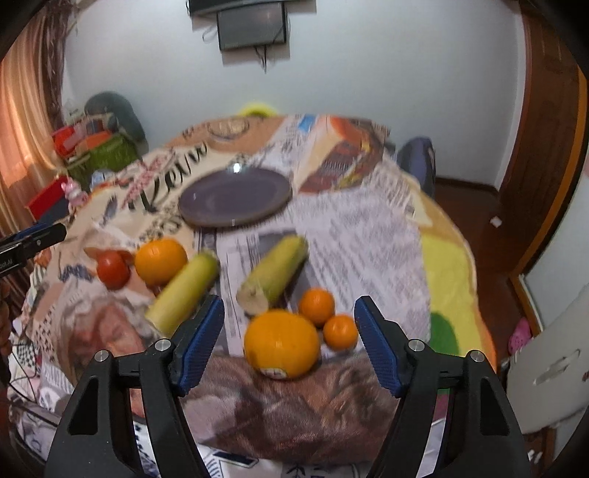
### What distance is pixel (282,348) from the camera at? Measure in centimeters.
15.5 cm

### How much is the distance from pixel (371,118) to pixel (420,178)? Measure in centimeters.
50.0 cm

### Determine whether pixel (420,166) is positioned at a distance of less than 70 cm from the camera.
no

